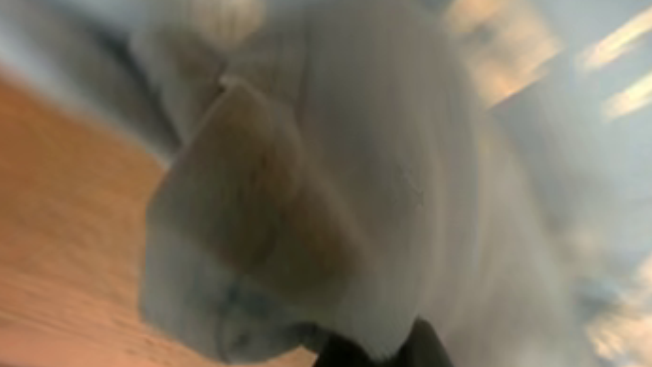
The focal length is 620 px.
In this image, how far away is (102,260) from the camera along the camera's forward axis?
25.1 centimetres

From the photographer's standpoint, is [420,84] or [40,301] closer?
[420,84]

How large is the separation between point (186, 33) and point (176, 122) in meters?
0.033

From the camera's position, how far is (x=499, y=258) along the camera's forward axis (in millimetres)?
241

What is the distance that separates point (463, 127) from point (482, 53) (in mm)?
30

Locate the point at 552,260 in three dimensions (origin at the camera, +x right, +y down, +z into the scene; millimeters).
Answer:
(93, 31, 246)

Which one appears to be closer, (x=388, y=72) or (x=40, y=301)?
(x=388, y=72)

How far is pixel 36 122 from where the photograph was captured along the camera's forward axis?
0.783ft

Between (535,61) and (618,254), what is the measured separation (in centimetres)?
8.7

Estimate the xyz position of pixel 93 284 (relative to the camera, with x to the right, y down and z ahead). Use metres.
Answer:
(-0.090, 0.039, 0.253)

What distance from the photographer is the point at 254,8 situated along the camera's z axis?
22.6 cm

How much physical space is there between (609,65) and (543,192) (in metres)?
0.056

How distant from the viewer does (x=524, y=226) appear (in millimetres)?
242

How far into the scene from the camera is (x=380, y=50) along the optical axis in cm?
22.7

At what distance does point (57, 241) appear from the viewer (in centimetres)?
24.9

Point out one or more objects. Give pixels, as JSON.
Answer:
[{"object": "shirt", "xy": [350, 169]}]

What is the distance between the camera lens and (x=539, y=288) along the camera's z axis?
0.811 feet
